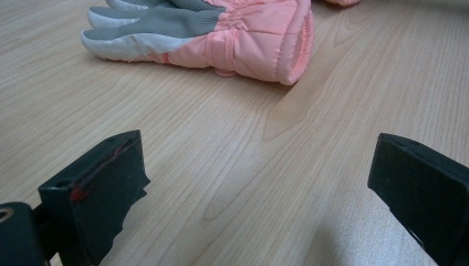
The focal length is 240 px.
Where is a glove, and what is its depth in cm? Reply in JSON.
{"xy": [245, 37], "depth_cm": 16.2}
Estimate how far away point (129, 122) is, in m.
0.163
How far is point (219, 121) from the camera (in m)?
0.160
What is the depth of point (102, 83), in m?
0.193
